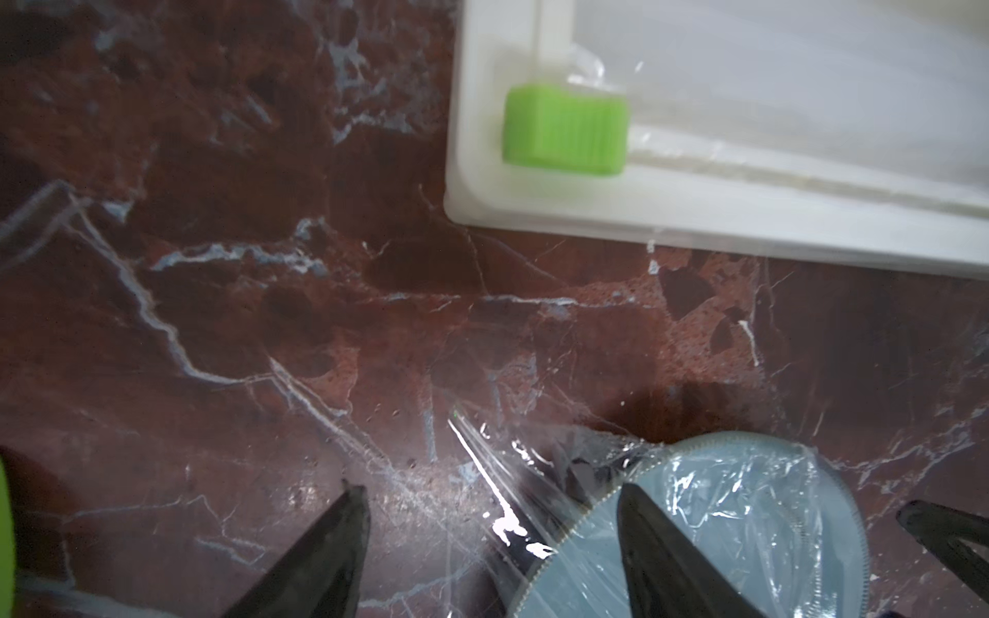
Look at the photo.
With respect to the gripper tips, the lateral displacement of the plastic wrap at (x=739, y=490) is 4.9 inches right.
Along the gripper's pointing direction, the plastic wrap at (x=739, y=490) lies ahead of the fingertips by 2.1 inches.
